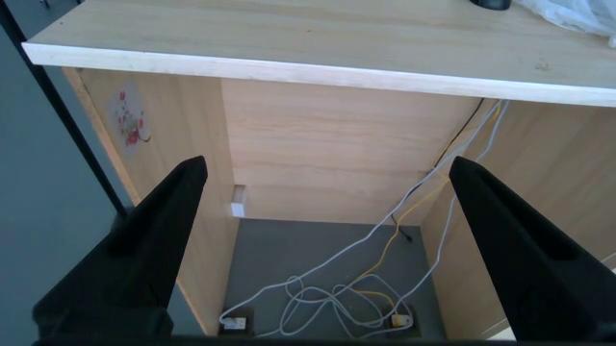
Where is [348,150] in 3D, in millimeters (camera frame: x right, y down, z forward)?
(123, -96, 1017)

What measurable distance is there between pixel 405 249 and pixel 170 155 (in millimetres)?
996

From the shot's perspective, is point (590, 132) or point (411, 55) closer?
point (411, 55)

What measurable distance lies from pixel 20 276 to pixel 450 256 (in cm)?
146.6

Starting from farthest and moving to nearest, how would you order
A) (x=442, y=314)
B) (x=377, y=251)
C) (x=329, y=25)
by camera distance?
1. (x=377, y=251)
2. (x=442, y=314)
3. (x=329, y=25)

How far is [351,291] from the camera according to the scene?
114.3 centimetres

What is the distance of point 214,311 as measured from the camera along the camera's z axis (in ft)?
3.10

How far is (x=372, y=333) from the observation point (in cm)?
107.6

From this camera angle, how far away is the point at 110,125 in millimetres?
347

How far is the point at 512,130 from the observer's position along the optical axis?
2.681ft

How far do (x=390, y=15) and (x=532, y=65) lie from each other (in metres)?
0.15

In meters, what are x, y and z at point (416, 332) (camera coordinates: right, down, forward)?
(0.355, 0.506, 1.085)

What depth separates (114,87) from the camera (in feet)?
1.16

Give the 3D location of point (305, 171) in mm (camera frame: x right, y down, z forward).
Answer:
(-14, -31, 1085)

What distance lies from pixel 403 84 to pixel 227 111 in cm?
71.8

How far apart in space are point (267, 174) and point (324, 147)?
0.743 ft

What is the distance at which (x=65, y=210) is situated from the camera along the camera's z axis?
4.116 feet

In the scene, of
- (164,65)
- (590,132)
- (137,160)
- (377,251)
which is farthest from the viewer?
(377,251)

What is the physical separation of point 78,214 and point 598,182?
5.193 ft

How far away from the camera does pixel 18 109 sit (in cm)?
142.0

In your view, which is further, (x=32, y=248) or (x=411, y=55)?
(x=32, y=248)

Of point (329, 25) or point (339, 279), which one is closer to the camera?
point (329, 25)

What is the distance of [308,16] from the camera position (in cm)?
33.2
